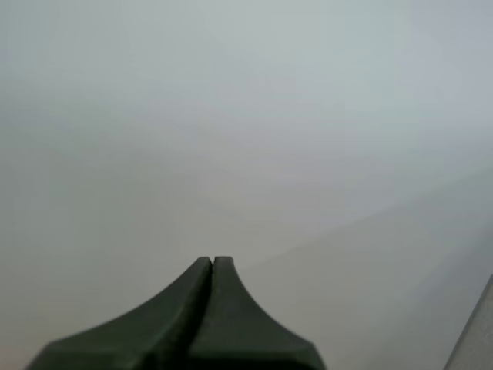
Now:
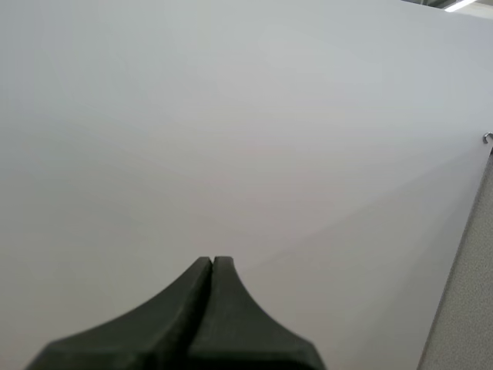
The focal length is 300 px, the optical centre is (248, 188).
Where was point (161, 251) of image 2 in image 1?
[187, 231]
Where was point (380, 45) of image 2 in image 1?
[439, 27]
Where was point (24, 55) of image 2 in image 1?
[65, 23]
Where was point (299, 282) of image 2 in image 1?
[324, 275]
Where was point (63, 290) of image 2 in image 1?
[90, 261]
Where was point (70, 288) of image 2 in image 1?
[96, 260]
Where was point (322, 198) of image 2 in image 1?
[357, 191]
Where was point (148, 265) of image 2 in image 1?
[173, 244]
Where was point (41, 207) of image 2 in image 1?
[74, 178]
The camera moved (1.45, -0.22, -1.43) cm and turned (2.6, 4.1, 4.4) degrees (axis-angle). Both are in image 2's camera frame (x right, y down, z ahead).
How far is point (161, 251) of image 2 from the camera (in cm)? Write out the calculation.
In image 1: (187, 231)
Lens distortion: small
With the camera's turn undone = (187, 231) rotated by (-2.6, -4.1, -4.4) degrees = (168, 251)
Disparity in x = 168 - 161 = 7 px, too small to triangulate
Depth by eye ≈ 45.3 cm
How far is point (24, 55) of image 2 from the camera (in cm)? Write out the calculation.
In image 1: (65, 23)
Lens distortion: small
With the camera's turn undone = (65, 23) rotated by (-2.6, -4.1, -4.4) degrees = (27, 48)
Disparity in y = 48 - 55 = -7 px, too small to triangulate
Depth by eye ≈ 37.0 cm
